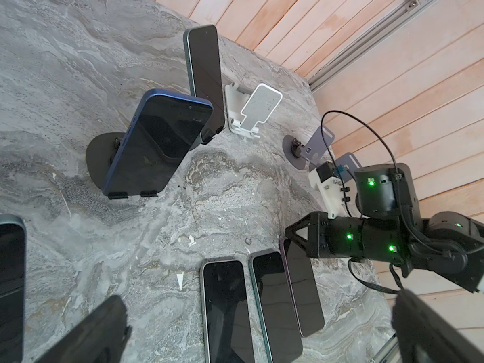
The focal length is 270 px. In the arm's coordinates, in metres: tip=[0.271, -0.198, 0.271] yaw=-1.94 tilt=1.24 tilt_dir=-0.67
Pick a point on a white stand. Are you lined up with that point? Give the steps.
White stand: at (249, 108)
Where the gripper would land, going straight down: (68, 354)
Error right in the picture ≈ 0.156 m
Error up in the picture ≈ 0.357 m
Picture right, in the arm's axes = (cos(yaw), sin(yaw)) = (cos(-1.94), sin(-1.94)) = (-0.361, -0.933)
Picture up, in the arm's axes = (-sin(yaw), cos(yaw)) = (0.933, -0.361)
Move = error right · picture right + error up · picture up = 0.156 · (-0.361, -0.933) + 0.357 · (0.933, -0.361) = (0.277, -0.274) m
Target = tip + move = (0.271, -0.198) + (0.277, -0.274) = (0.548, -0.472) m
Distance to move = √(0.277² + (-0.274)²) = 0.390 m
Lined up (within 0.02 m)? 0.390 ≥ 0.02, so no
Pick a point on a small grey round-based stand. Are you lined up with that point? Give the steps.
Small grey round-based stand: at (101, 148)
Where the gripper would land, going straight down: (68, 354)
Error right in the picture ≈ -0.039 m, after correcting for the viewing angle (in raw pixels, the point is right of the landing spot)
Error up in the picture ≈ 0.198 m
Picture right, in the arm's axes = (cos(yaw), sin(yaw)) = (cos(-1.94), sin(-1.94)) = (-0.361, -0.933)
Picture up, in the arm's axes = (-sin(yaw), cos(yaw)) = (0.933, -0.361)
Move = error right · picture right + error up · picture up = -0.039 · (-0.361, -0.933) + 0.198 · (0.933, -0.361) = (0.199, -0.035) m
Target = tip + move = (0.271, -0.198) + (0.199, -0.035) = (0.470, -0.233) m
Distance to move = √(0.199² + (-0.035)²) = 0.202 m
Lined up (within 0.02 m)? 0.202 ≥ 0.02, so no
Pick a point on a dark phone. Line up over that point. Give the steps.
Dark phone: at (300, 276)
Where the gripper would land, going straight down: (68, 354)
Error right in the picture ≈ 0.328 m
Error up in the picture ≈ 0.117 m
Picture right, in the arm's axes = (cos(yaw), sin(yaw)) = (cos(-1.94), sin(-1.94)) = (-0.361, -0.933)
Picture up, in the arm's axes = (-sin(yaw), cos(yaw)) = (0.933, -0.361)
Move = error right · picture right + error up · picture up = 0.328 · (-0.361, -0.933) + 0.117 · (0.933, -0.361) = (-0.009, -0.348) m
Target = tip + move = (0.271, -0.198) + (-0.009, -0.348) = (0.262, -0.546) m
Distance to move = √((-0.009)² + (-0.348)²) = 0.348 m
Already lined up (within 0.02 m)? 0.348 ≥ 0.02, so no
